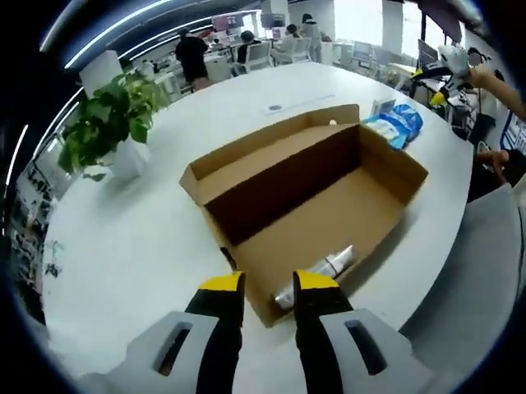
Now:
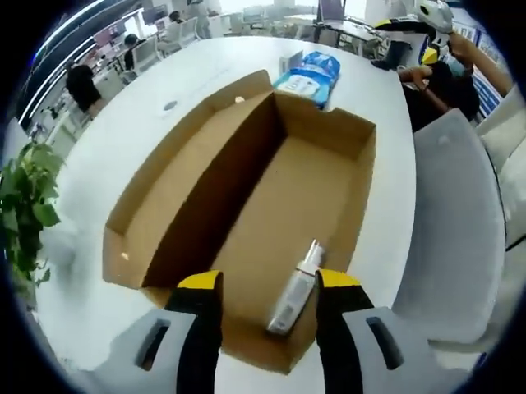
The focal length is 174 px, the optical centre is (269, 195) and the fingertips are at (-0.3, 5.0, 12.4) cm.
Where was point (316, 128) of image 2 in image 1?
[384, 166]
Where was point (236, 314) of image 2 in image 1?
[262, 279]
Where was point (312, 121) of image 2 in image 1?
[382, 159]
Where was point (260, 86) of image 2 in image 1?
[351, 117]
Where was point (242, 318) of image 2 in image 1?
[264, 284]
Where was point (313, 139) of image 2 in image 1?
[379, 176]
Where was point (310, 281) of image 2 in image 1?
[332, 274]
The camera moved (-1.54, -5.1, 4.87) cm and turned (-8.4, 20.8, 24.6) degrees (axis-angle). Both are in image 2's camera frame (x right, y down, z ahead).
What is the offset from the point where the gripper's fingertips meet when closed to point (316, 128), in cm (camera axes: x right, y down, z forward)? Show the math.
In image 1: (384, 166)
Lens distortion: too large to triangulate
Estimated depth ≈ 24.2 cm
Right of the camera ≈ 7.1 cm
Down from the camera ≈ -10.1 cm
Offset = (right, down, depth) - fingertips = (7.1, -10.1, 24.2) - (-0.3, 5.0, 12.4) = (7.4, -15.1, 11.8) cm
Between the fingers? no
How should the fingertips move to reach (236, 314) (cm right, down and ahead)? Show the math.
In image 1: (262, 279)
Lens distortion: too large to triangulate
Estimated depth ≈ 17.4 cm
Right of the camera ≈ -4.1 cm
Down from the camera ≈ 14.7 cm
Offset = (right, down, depth) - fingertips = (-4.1, 14.7, 17.4) - (-0.3, 5.0, 12.4) = (-3.8, 9.7, 5.0) cm
Between the fingers? no
